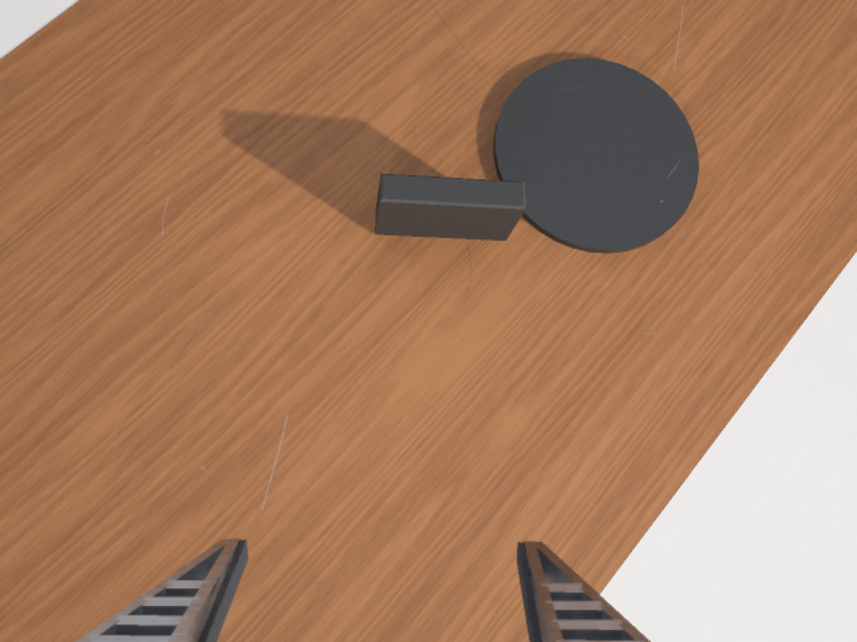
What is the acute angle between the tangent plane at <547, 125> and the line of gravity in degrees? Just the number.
90

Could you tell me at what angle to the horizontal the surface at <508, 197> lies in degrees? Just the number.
0

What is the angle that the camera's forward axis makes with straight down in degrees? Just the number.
16

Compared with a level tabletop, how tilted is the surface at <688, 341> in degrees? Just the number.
0

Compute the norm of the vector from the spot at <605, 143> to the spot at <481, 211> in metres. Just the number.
0.08

